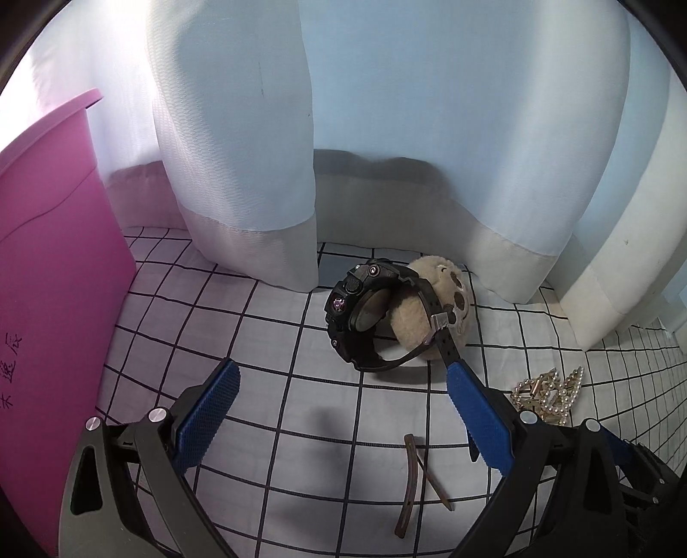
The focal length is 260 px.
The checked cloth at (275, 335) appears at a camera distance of 0.184 m.
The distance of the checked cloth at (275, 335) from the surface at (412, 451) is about 0.123 m.
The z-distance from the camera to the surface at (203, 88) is 0.084 m.
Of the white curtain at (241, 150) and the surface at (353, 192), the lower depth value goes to the white curtain at (241, 150).
